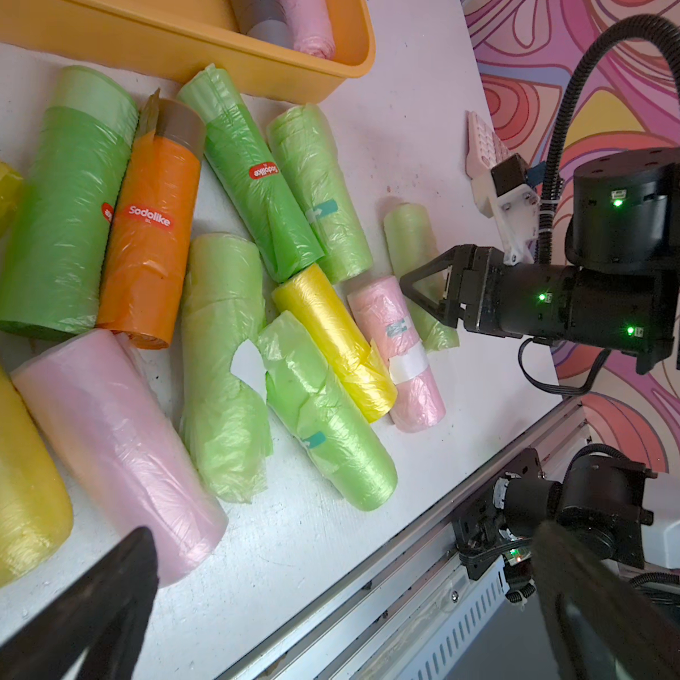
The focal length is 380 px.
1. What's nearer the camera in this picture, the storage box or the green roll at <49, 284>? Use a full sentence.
Between the green roll at <49, 284> and the storage box, the nearer to the camera turns out to be the green roll.
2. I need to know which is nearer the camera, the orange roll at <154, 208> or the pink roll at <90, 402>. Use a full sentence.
The nearer to the camera, of the orange roll at <154, 208> and the pink roll at <90, 402>, is the pink roll.
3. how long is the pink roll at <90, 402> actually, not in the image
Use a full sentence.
The length of the pink roll at <90, 402> is about 5.0 inches.
